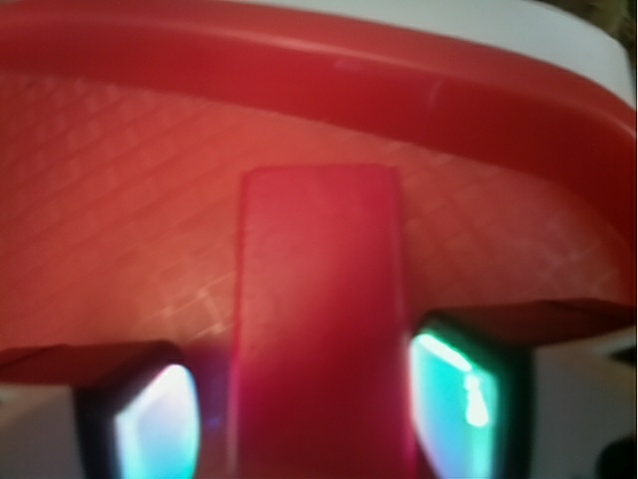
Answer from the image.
### What's the z-distance of the point at x=202, y=22 from the camera (centimetres)? No need to be exact.
about 7 cm

### Distance of the point at x=143, y=308 relative to the point at x=622, y=269 (centimetres)? No need to be exact.
about 11 cm

### What's the depth of the point at x=306, y=227 in this frame (centimetres)? No need to be exact.
about 6 cm

### Kindly provide the distance between the point at x=202, y=22 and the point at x=306, y=227. Answer in centimetres. No need to be exact.
about 5 cm

### the point at x=78, y=292 further than 18 cm from cam
Reply YES or NO.
NO

### Could you estimate how far the point at x=143, y=308 is from the camera (centimetres)? No need to be exact.
about 7 cm

